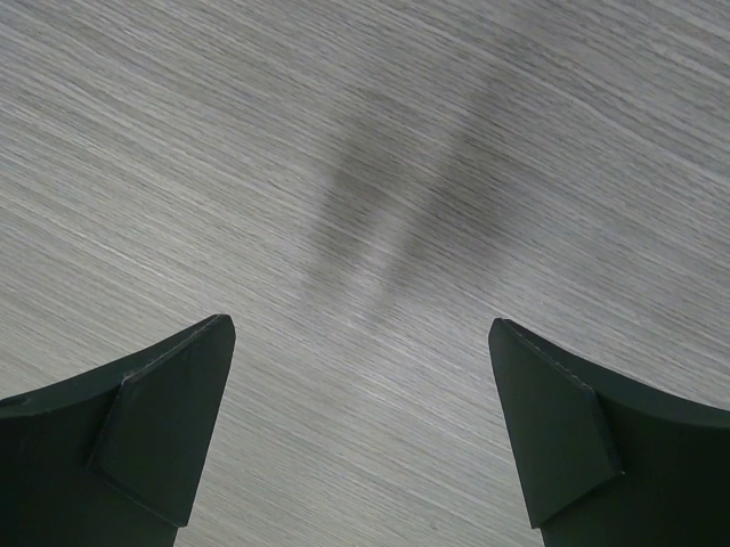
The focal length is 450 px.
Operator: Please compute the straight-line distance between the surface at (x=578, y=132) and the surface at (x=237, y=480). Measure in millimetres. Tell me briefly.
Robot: Going straight from the surface at (x=578, y=132) to the surface at (x=237, y=480) covers 266 millimetres.
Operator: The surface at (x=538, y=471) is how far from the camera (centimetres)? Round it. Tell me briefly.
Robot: Along the camera's viewing axis, the surface at (x=538, y=471) is 11 centimetres out.
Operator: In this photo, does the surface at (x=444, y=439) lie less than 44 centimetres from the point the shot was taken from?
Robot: yes
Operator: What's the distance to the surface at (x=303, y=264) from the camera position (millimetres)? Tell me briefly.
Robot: The distance from the camera to the surface at (x=303, y=264) is 228 millimetres.
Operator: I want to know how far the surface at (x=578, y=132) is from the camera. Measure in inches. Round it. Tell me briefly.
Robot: The range from the camera to the surface at (x=578, y=132) is 8 inches.
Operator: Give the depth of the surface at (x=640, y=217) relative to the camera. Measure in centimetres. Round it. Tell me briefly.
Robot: Along the camera's viewing axis, the surface at (x=640, y=217) is 20 centimetres out.
